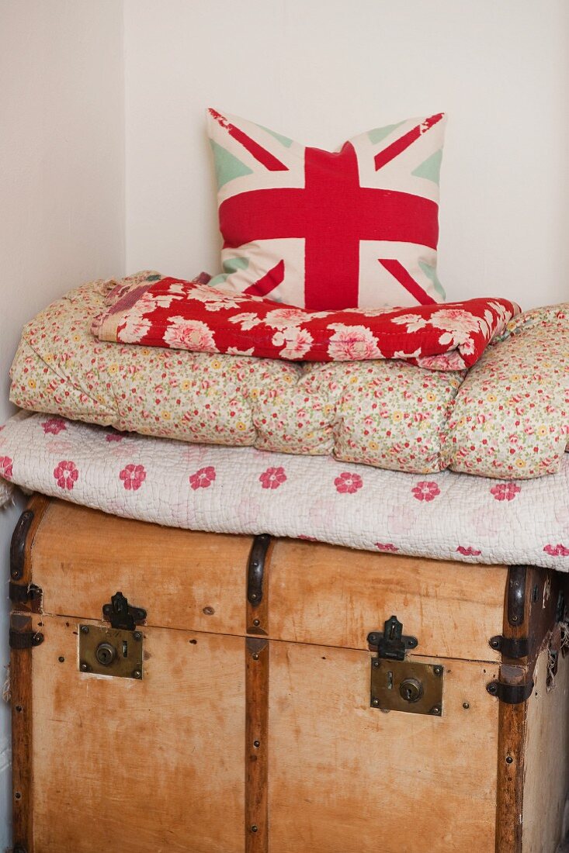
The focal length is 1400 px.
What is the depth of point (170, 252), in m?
2.953
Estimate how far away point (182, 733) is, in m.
2.345
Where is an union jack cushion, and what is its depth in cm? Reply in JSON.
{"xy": [330, 215], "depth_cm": 257.2}
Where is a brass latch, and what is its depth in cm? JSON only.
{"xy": [402, 675], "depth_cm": 224.0}
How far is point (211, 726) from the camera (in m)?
2.333
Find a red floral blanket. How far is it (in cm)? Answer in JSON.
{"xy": [300, 329], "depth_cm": 220.6}
